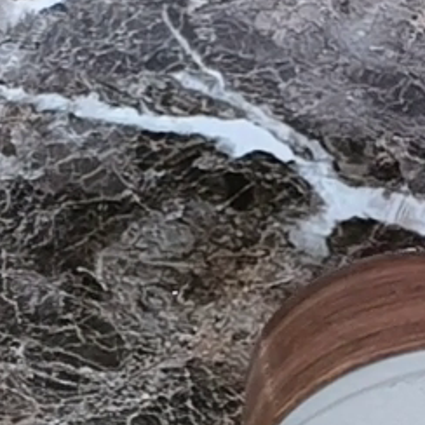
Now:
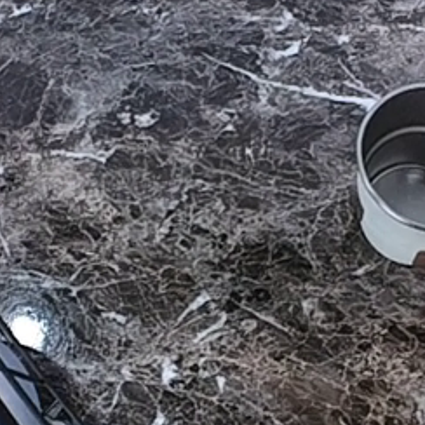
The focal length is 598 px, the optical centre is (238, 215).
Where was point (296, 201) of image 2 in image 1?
[76, 396]
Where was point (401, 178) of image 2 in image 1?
hidden
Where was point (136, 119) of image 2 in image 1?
out of view
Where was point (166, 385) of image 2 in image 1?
out of view
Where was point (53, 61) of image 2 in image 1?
out of view
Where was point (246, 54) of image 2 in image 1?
out of view
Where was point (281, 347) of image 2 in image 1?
out of view
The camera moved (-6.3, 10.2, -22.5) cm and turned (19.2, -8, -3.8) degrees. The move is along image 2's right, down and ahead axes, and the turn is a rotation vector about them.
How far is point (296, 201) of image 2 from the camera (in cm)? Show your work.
In image 1: (76, 396)
Lens distortion: too large to triangulate
Depth: about 35.5 cm
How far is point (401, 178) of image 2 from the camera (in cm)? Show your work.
In image 1: hidden, so can't triangulate
Depth: about 35.1 cm
